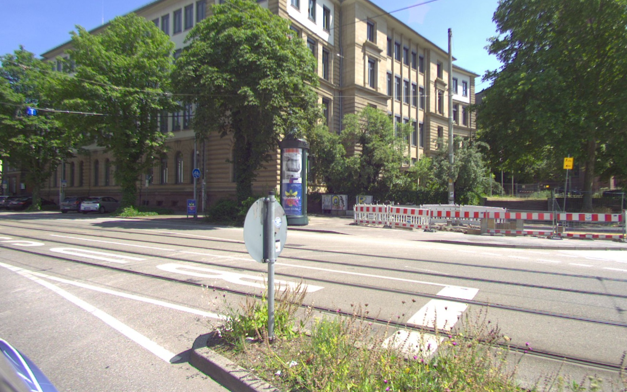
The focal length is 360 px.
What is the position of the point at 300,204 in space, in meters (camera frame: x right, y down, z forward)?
(-0.66, 0.44, 19.20)

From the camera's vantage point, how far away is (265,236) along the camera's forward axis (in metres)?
15.1

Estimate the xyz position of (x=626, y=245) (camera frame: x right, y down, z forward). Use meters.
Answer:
(10.52, 1.61, 12.21)

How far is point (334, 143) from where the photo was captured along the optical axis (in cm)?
2760

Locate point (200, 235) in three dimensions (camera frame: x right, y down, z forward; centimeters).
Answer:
(-450, 153, 1459)

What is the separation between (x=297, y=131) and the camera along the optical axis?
1889 cm

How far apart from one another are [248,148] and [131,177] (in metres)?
11.4

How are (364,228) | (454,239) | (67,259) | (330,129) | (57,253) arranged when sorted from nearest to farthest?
(67,259) → (57,253) → (454,239) → (364,228) → (330,129)

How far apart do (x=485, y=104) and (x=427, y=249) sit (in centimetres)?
2317

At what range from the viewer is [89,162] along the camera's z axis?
4169 centimetres

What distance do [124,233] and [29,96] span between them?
1105 inches

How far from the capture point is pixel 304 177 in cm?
1930

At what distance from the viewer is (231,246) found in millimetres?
11309

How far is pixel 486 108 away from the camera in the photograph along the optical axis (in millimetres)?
27063

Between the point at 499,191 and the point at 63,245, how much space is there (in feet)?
165

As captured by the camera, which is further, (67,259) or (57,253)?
(57,253)

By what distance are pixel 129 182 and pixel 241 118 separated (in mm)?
12598

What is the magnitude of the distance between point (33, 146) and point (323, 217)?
91.5 feet

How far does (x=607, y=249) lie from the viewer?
11.4 metres

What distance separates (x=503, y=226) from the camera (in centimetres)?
1730

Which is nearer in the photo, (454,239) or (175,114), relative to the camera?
(454,239)

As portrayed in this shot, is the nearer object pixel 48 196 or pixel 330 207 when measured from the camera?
pixel 330 207

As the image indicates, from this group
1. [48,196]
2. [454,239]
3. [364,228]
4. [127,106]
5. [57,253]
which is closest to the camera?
[57,253]
